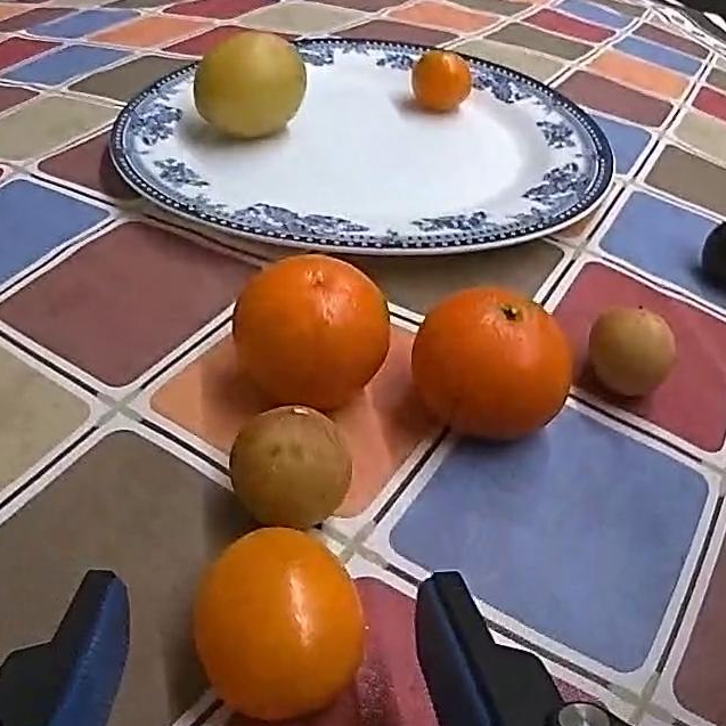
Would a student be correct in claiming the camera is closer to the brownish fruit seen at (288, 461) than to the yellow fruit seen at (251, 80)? yes
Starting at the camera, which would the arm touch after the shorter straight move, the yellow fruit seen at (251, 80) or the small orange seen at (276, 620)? the small orange
